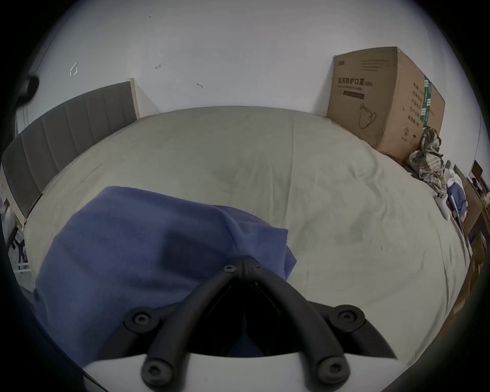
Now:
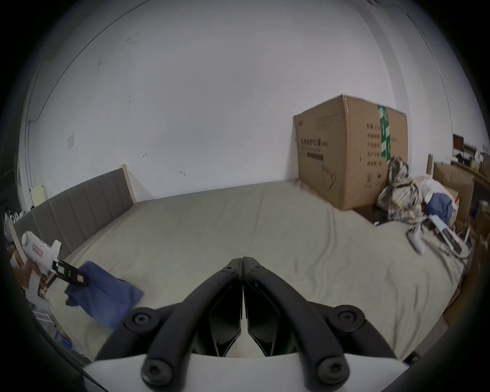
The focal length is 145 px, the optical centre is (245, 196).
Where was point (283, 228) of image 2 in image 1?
[324, 140]
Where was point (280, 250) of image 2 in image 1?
[328, 155]
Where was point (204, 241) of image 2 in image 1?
[227, 133]
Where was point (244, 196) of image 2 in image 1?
[270, 113]
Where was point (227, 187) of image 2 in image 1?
[248, 106]
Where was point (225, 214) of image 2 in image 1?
[250, 119]
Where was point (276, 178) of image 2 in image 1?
[304, 109]
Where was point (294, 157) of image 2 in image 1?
[327, 94]
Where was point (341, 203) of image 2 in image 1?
[377, 143]
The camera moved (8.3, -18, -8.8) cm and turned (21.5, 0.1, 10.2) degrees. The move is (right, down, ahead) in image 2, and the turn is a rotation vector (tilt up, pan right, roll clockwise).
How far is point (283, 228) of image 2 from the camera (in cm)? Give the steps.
In image 1: (324, 140)
Lens distortion: too large to triangulate
Depth ≈ 52.4 cm
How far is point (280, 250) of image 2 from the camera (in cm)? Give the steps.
In image 1: (328, 155)
Lens distortion: too large to triangulate
Depth ≈ 41.5 cm
